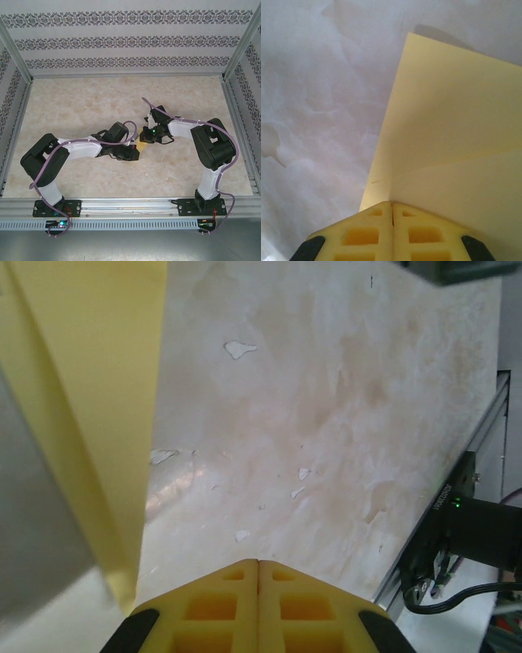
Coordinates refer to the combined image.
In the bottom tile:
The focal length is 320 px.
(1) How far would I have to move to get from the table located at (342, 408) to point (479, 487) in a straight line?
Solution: about 40.8 centimetres
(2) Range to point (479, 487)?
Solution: about 47.0 centimetres
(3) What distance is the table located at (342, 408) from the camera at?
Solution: about 18.5 centimetres
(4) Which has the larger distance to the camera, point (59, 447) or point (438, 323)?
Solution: point (438, 323)
